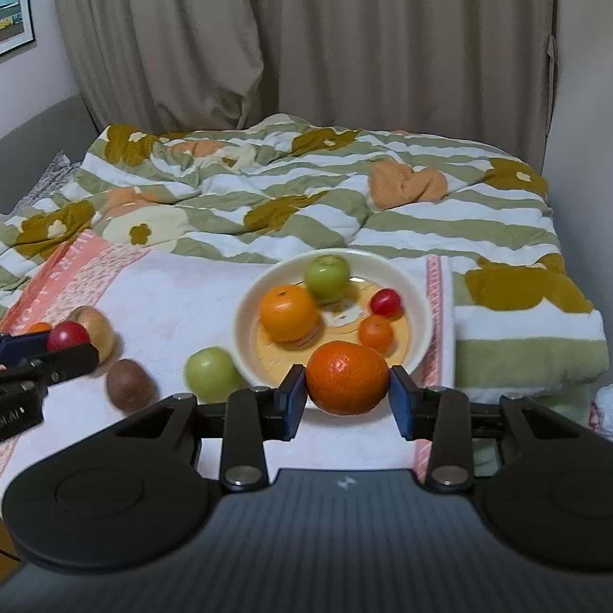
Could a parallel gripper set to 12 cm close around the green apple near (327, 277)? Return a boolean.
True
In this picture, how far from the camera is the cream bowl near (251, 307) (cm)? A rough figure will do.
37 cm from the camera.
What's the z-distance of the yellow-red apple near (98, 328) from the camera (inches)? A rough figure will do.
13 in from the camera.
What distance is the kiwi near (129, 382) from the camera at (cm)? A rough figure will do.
Maybe 29 cm.
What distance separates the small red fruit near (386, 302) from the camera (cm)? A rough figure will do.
About 36 cm from the camera.
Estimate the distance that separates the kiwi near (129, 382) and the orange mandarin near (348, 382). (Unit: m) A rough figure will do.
Approximately 0.27 m.
